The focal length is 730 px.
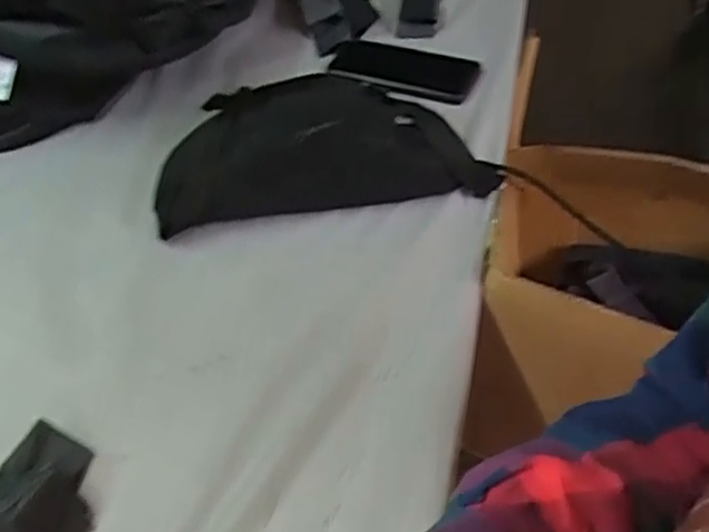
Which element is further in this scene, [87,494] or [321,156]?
[321,156]

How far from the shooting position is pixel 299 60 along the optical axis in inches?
33.43

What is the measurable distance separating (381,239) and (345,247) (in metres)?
0.03

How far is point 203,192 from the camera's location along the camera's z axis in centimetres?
64.6

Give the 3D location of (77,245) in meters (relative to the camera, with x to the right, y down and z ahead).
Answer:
(-0.259, -0.019, 0.669)

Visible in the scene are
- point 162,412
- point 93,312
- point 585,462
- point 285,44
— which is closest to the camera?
point 585,462

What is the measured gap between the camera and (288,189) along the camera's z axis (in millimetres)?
660

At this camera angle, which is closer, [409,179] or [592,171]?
[409,179]

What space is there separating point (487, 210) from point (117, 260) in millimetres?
339

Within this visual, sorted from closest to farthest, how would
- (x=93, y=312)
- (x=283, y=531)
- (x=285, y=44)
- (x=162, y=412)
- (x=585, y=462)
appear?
1. (x=585, y=462)
2. (x=283, y=531)
3. (x=162, y=412)
4. (x=93, y=312)
5. (x=285, y=44)

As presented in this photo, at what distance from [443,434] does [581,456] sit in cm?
21.5

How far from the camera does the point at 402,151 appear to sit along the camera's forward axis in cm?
64.7

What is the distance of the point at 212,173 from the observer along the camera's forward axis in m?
0.64

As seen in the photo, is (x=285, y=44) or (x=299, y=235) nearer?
(x=299, y=235)

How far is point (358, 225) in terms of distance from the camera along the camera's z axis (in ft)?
2.10

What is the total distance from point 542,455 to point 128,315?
15.92 inches

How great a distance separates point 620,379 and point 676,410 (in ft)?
0.79

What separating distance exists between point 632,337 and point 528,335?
7.6 centimetres

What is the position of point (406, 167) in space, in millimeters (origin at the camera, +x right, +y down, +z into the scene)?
(46, -87, 649)

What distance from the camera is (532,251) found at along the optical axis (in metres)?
1.13

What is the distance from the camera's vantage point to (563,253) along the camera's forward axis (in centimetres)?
113.5

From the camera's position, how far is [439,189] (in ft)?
2.18

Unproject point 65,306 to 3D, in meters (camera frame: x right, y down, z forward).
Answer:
(-0.256, 0.036, 0.634)
